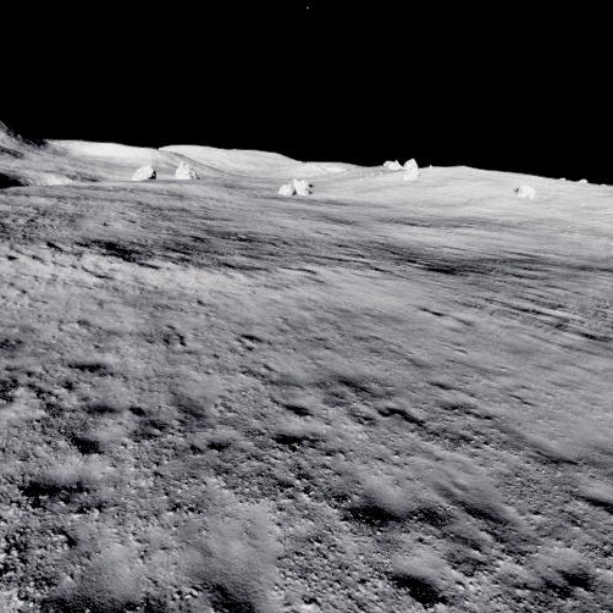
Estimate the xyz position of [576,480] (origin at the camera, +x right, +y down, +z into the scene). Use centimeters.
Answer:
(507, 322, 764)

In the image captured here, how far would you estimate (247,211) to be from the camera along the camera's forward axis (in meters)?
47.7

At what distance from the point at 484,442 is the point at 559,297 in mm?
16229

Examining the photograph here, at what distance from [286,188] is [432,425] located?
7035 centimetres

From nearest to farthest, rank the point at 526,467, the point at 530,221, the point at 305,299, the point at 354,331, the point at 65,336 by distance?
the point at 526,467
the point at 65,336
the point at 354,331
the point at 305,299
the point at 530,221

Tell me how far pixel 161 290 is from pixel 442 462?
12.6 meters

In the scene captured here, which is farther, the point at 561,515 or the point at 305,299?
the point at 305,299

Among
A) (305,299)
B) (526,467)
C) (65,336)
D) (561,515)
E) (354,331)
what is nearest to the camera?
(561,515)

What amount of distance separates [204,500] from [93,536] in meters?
1.54

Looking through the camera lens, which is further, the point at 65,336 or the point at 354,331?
the point at 354,331

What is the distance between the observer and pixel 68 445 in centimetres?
729

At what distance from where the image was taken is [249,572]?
542cm

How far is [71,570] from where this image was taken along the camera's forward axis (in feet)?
17.1

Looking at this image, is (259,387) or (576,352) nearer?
(259,387)

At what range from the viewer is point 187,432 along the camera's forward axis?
790 cm

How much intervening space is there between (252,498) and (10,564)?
10.4 feet

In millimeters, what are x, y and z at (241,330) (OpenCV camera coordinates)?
(-2146, 729, 12938)

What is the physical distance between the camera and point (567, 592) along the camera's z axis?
5.56 meters

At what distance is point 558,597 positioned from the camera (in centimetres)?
549

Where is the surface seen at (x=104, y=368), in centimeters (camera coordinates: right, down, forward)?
(-505, 150, 991)

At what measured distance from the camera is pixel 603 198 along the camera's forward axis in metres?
67.0

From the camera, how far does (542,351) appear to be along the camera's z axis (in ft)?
44.5

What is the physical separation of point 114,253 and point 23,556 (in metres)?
18.8
